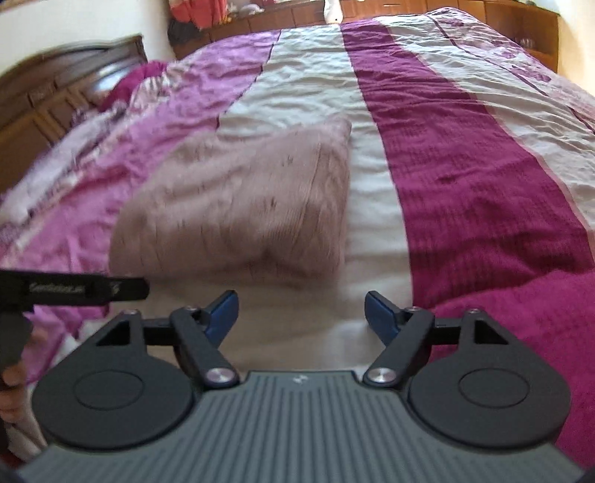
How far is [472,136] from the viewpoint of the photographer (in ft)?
0.911

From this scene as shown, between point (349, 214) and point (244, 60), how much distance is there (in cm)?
101.1

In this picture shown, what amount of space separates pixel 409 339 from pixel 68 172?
3.277ft

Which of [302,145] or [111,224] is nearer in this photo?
[302,145]

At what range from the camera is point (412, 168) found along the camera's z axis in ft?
0.896

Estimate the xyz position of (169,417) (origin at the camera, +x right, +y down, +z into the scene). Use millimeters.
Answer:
(-26, 37, 40)

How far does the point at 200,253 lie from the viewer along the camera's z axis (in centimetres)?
18.6

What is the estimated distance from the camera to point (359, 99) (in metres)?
0.430

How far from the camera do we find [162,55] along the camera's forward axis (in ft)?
6.243

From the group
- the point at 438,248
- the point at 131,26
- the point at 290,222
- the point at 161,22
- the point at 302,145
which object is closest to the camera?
the point at 290,222

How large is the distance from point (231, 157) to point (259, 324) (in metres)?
0.162

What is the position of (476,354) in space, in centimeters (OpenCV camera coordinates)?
(4.6, 3.3, 5.7)

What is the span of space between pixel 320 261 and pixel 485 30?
4.095 ft

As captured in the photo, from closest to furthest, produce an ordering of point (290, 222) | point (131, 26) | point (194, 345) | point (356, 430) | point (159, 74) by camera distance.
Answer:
point (356, 430), point (194, 345), point (290, 222), point (159, 74), point (131, 26)

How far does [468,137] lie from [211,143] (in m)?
0.315

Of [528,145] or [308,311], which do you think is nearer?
[308,311]

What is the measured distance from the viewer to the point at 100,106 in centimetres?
103.0

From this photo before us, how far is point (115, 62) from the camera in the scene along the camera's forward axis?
1.339 metres

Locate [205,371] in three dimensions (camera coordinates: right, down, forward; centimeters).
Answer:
(-2.4, 3.5, 5.8)

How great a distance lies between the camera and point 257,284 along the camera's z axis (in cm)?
20.6

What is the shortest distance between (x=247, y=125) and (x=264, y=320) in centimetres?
35.3

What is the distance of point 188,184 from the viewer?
243 mm

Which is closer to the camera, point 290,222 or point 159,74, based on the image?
point 290,222
